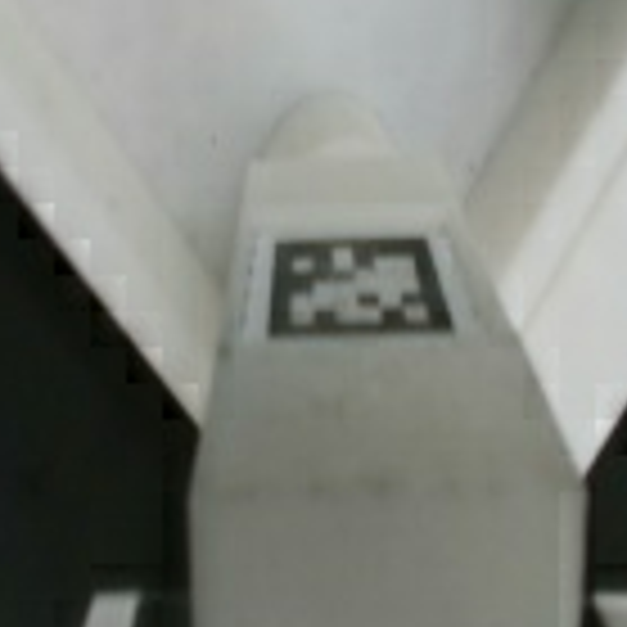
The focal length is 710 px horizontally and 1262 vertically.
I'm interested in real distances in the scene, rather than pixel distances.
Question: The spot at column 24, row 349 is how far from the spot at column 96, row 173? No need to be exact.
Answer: The spot at column 96, row 173 and the spot at column 24, row 349 are 36 mm apart.

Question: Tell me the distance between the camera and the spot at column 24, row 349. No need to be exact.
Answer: As far as I can tell, the spot at column 24, row 349 is 147 mm from the camera.

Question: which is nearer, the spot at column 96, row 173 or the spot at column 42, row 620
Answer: Of the spot at column 96, row 173 and the spot at column 42, row 620, the one in front from the camera's view is the spot at column 96, row 173.

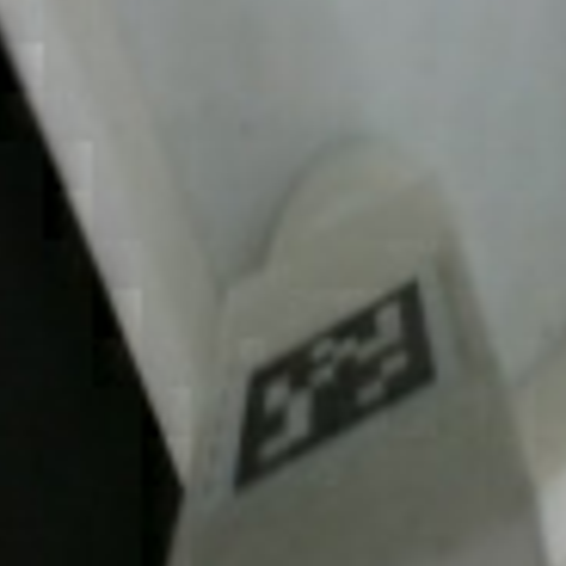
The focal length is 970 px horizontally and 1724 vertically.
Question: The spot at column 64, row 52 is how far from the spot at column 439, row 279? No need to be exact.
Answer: The spot at column 439, row 279 and the spot at column 64, row 52 are 63 mm apart.

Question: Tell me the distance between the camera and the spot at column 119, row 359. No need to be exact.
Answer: As far as I can tell, the spot at column 119, row 359 is 166 mm from the camera.

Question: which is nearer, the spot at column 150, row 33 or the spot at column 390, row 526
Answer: Of the spot at column 150, row 33 and the spot at column 390, row 526, the one in front from the camera's view is the spot at column 390, row 526.

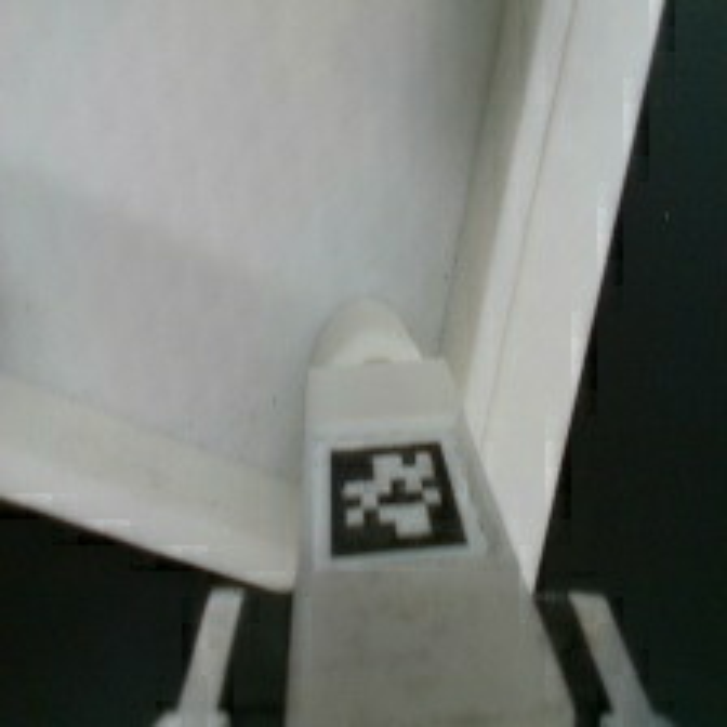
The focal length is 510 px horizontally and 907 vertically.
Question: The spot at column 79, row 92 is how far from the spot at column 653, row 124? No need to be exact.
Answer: The spot at column 653, row 124 and the spot at column 79, row 92 are 159 mm apart.

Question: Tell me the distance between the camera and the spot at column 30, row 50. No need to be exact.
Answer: As far as I can tell, the spot at column 30, row 50 is 127 mm from the camera.

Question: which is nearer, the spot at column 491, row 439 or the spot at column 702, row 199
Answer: Of the spot at column 491, row 439 and the spot at column 702, row 199, the one in front from the camera's view is the spot at column 491, row 439.

